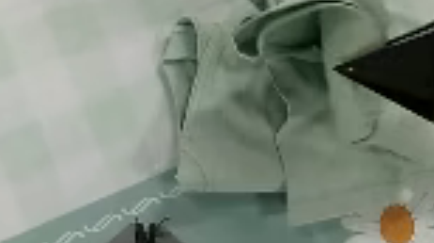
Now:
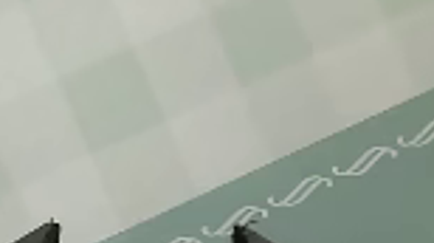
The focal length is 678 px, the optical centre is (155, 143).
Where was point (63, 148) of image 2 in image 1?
[85, 143]
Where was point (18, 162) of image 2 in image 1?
[59, 150]
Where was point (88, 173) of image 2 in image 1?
[99, 159]
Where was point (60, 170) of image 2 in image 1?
[83, 157]
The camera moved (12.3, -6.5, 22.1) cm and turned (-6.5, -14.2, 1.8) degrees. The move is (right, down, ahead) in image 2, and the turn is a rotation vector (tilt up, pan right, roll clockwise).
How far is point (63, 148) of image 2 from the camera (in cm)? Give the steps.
Same point in image 1: (85, 143)
Lens distortion: small
Corrected for the turn = (85, 143) rotated by (6.5, 14.2, -1.8) degrees = (253, 65)
Disparity in x = 253 - 63 = 190 px
Pixels from centre = 253 - 155 = 98 px
Depth = (focal length × move right - pixels from centre × move ahead) / disparity = (678 × 12.3 - 98 × 22.1) / 190 = (8339.4 - 2165.8) / 190 = 6173.6 / 190 = 32.5 cm
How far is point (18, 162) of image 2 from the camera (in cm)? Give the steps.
Same point in image 1: (59, 150)
Lens distortion: small
Corrected for the turn = (59, 150) rotated by (6.5, 14.2, -1.8) degrees = (227, 73)
Disparity in x = 227 - 18 = 209 px
Pixels from centre = 227 - 155 = 72 px
Depth = (focal length × move right - pixels from centre × move ahead) / disparity = (678 × 12.3 - 72 × 22.1) / 209 = (8339.4 - 1591.2) / 209 = 6748.2 / 209 = 32.3 cm
